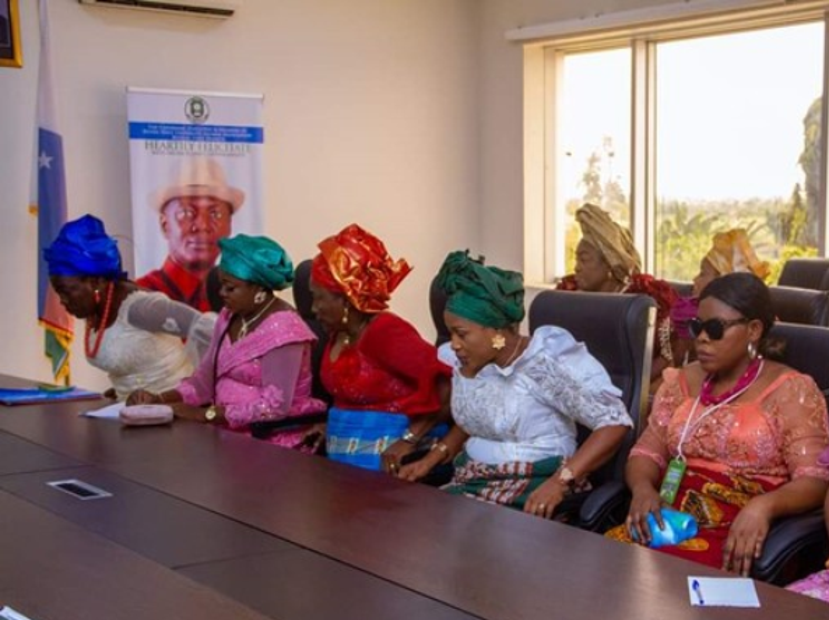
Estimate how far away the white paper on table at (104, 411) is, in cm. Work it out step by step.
Endpoints: (83, 416), (124, 405)
Real size ≈ 13.3 cm
Apparent size = √((124 - 83)² + (416 - 405)²) = 42 px
Focal length ≈ 1240 px
Distance from the camera = focal length · real size / apparent size = 1240 · 13.3 / 42 = 392.7 cm
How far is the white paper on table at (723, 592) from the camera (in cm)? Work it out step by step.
Endpoints: (688, 591), (757, 593)
Real size ≈ 11.2 cm
Apparent size = √((757 - 688)² + (593 - 591)²) = 69 px
Distance from the camera = focal length · real size / apparent size = 1240 · 11.2 / 69 = 201.3 cm
